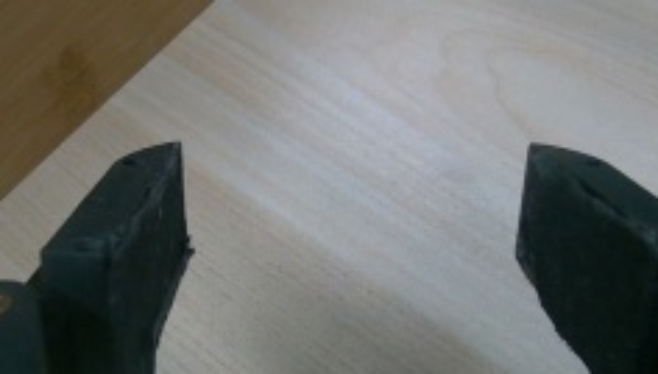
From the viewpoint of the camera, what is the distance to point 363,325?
0.130 m

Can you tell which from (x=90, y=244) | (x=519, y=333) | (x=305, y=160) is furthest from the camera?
(x=305, y=160)

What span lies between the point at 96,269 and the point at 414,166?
94 millimetres

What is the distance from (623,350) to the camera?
75 mm

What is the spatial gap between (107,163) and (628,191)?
11.9 cm

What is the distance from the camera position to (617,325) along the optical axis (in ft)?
0.249

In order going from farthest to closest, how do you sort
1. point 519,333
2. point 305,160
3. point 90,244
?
1. point 305,160
2. point 519,333
3. point 90,244

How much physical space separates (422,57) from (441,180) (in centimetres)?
3.7

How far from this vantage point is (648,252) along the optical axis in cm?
6.9

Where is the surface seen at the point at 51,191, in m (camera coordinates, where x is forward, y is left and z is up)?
(0.148, 0.069, -0.001)

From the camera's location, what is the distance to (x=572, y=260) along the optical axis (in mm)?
84

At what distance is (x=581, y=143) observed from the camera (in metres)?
0.148

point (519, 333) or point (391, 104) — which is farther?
point (391, 104)

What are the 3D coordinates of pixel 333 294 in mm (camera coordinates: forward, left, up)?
(134, -1, -23)

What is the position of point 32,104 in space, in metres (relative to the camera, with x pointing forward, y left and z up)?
(0.138, 0.070, 0.019)

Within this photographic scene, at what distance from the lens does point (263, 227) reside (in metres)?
0.141

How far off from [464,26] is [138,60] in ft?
0.294

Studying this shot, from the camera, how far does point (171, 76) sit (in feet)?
0.531

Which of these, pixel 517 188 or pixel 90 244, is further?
pixel 517 188

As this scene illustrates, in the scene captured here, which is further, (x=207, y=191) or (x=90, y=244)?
(x=207, y=191)

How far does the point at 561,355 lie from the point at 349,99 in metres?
0.076

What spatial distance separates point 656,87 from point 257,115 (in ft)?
0.330

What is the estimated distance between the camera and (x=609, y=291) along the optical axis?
3.03 inches
